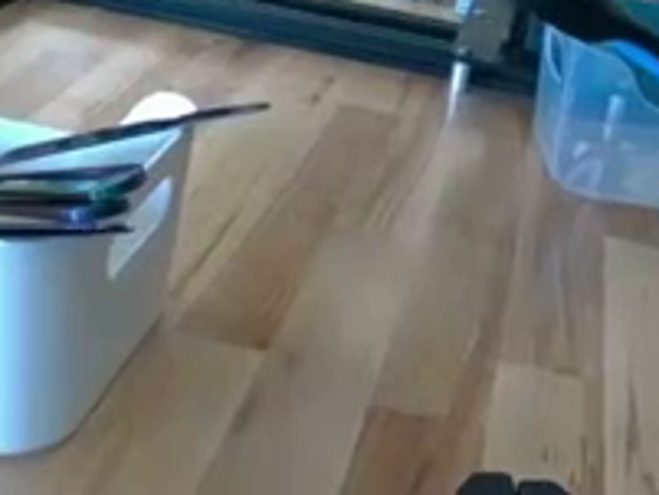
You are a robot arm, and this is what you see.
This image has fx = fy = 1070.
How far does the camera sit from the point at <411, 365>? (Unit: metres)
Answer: 0.395 metres
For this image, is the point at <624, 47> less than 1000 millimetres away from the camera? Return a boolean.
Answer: true
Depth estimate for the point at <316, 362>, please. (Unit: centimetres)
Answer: 39.3 centimetres
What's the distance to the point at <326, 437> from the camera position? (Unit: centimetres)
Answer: 35.4 centimetres
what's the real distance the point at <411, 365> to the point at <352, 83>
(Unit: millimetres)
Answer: 299 millimetres
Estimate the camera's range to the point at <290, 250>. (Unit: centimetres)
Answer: 46.5 centimetres
